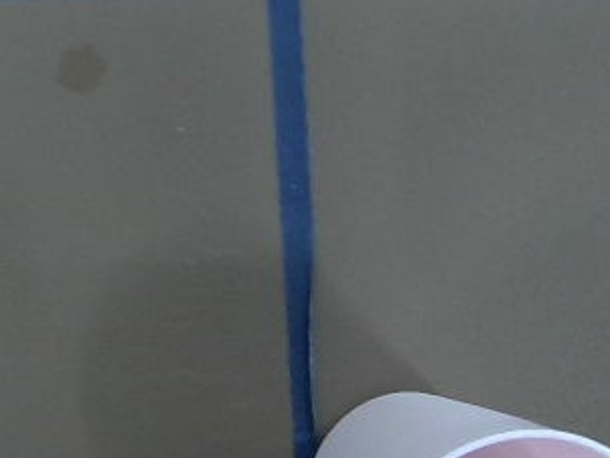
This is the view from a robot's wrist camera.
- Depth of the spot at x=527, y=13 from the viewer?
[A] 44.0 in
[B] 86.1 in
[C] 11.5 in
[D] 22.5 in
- C
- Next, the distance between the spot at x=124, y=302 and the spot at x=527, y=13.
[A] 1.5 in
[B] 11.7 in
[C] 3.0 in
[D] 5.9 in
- D
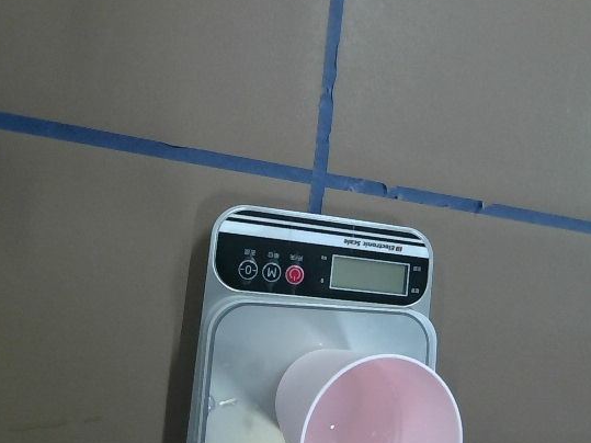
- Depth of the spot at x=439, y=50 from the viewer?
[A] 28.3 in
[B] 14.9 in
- B
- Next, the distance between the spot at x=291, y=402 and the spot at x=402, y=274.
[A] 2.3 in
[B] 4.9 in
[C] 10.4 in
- B
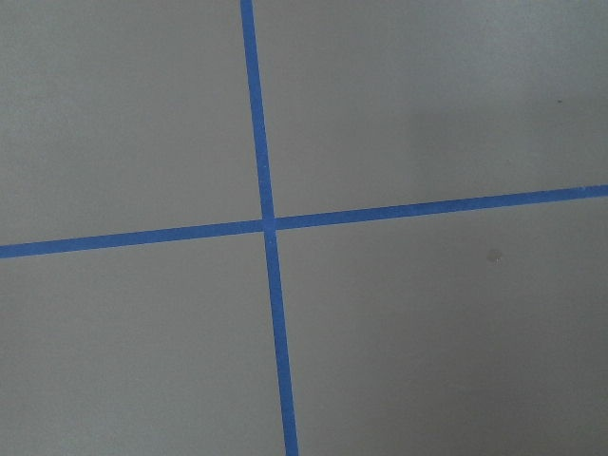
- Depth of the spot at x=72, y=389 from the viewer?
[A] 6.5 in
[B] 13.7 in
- B
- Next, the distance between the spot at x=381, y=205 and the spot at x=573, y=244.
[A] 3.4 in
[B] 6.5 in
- B
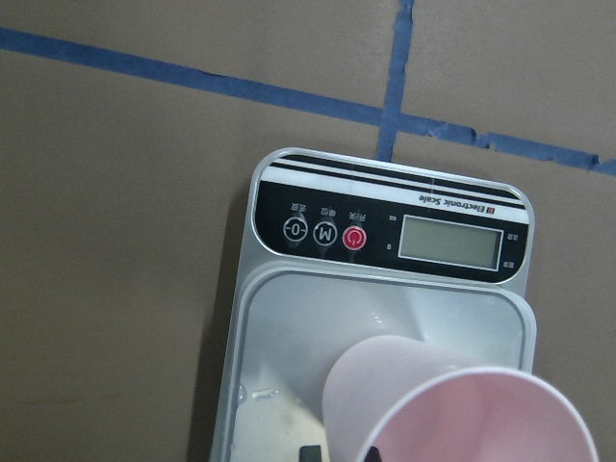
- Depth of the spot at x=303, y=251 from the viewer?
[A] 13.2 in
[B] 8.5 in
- B
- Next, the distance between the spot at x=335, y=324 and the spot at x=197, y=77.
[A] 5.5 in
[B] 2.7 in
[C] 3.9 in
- A
